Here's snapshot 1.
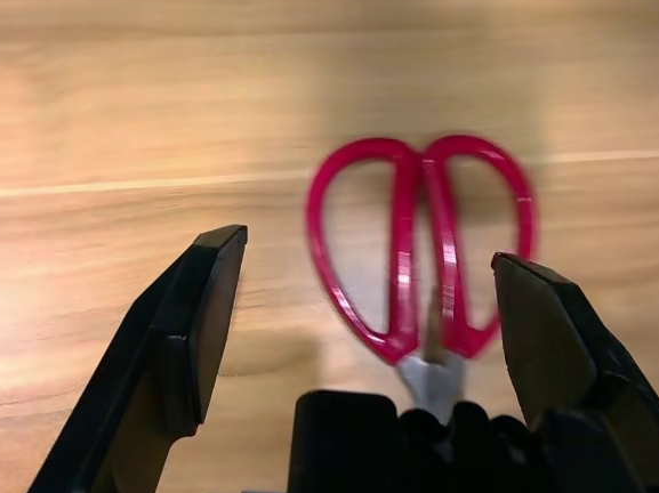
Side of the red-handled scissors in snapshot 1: right.
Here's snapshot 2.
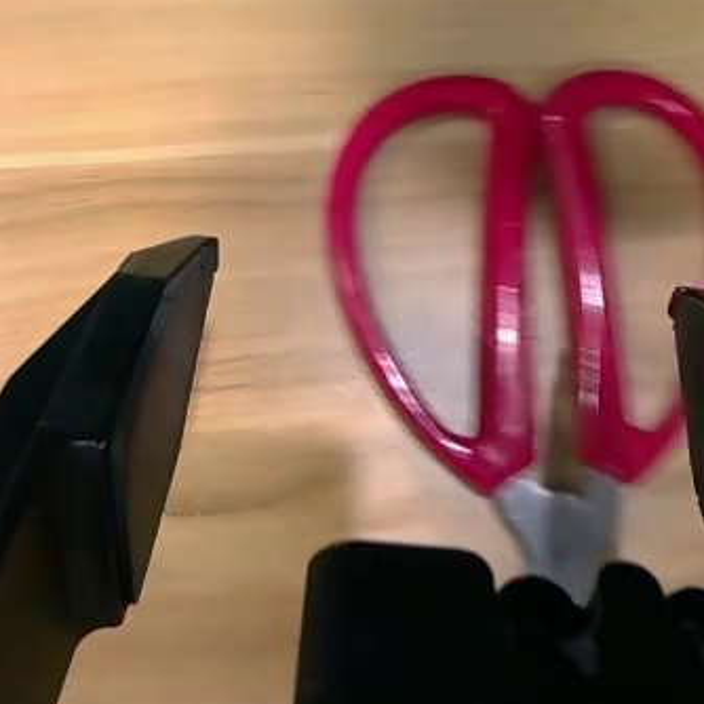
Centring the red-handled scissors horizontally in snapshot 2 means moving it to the left.
